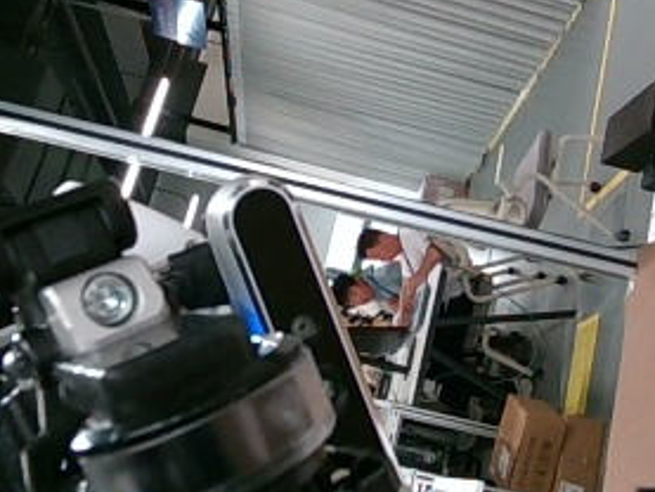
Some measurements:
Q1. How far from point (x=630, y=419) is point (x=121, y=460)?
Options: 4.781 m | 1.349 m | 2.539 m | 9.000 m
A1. 1.349 m

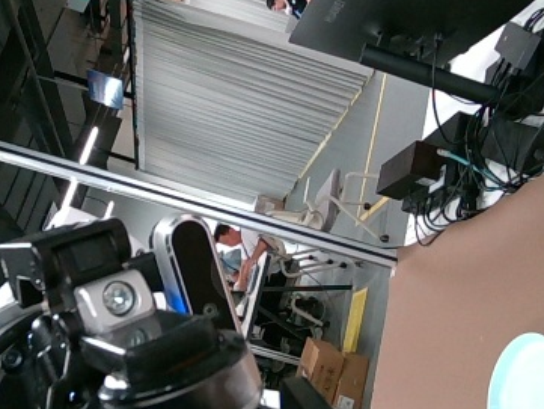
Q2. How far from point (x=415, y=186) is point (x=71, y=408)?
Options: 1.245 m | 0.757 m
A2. 1.245 m

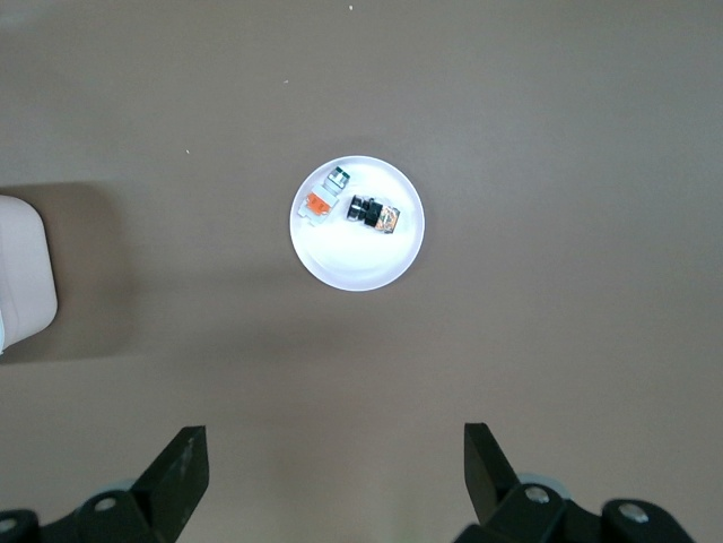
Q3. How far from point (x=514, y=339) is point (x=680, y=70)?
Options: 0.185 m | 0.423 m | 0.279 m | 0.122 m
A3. 0.423 m

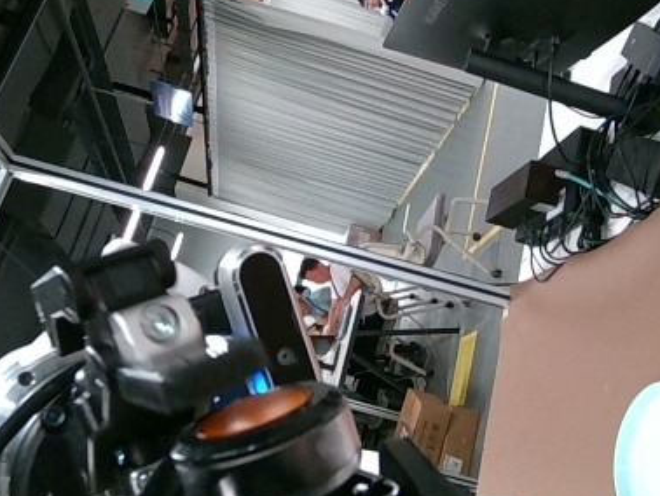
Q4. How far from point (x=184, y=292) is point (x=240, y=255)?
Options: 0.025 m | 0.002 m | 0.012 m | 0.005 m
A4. 0.025 m

